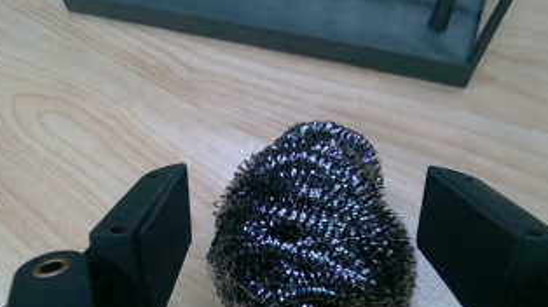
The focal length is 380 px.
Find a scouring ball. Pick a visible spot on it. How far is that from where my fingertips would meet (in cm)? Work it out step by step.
Where the fingertips would meet: at (303, 199), depth ≈ 11.2 cm
Scouring ball: at (311, 259), depth ≈ 8.7 cm
Ahead = object depth - fingertip depth = 8.7 - 11.2 = -2.5 cm
Right of the fingertips ≈ 0.0 cm
Down from the fingertips ≈ 1.2 cm
Distance = √(ahead² + right² + down²) = √((-2.5)² + 0.0² + 1.2²) = 2.8 cm
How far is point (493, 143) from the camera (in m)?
0.160
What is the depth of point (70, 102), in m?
0.189
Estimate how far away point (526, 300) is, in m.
0.067
